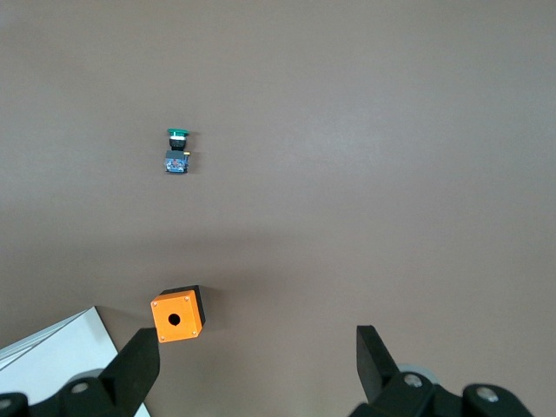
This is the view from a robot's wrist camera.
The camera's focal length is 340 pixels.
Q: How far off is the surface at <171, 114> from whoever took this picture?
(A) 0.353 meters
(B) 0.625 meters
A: B
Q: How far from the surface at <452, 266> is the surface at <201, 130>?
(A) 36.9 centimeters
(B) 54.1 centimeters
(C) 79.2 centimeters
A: B
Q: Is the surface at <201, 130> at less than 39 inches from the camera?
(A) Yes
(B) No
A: A
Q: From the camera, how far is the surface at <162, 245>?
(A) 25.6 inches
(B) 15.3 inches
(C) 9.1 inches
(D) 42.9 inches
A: A
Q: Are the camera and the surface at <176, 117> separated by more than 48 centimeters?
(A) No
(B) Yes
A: B
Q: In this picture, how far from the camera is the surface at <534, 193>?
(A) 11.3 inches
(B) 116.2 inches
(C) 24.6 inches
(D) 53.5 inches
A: C
